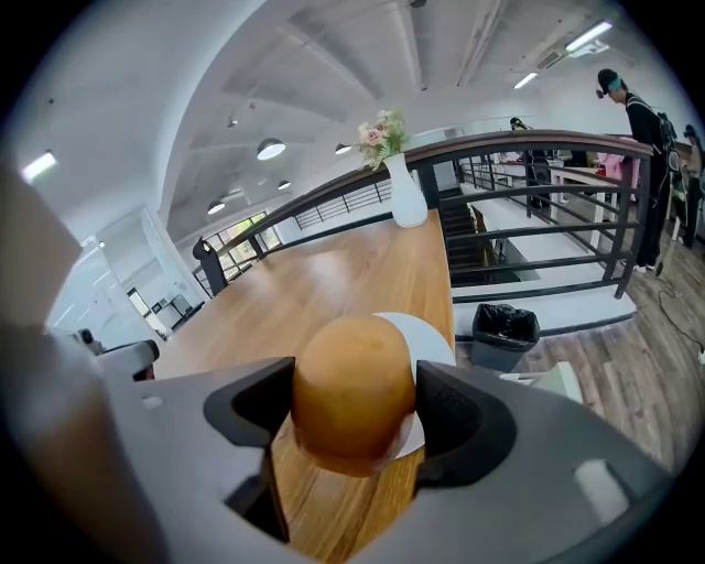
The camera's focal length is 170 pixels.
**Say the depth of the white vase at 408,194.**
0.424m

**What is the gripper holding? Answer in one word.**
Bun

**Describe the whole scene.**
A gripper holds a round golden-brown bun above a wooden table, with a white plate behind it and a white vase of flowers at the far end. Beyond the table are dark railings, a bin with a black liner and people standing on the right. The room is bright, with white walls and ceiling lights.

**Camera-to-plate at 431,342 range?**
0.158m

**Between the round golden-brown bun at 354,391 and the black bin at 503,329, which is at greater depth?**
the black bin

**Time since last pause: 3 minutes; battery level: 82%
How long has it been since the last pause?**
It has been 3 minutes since the last pause.

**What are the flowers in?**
A white vase

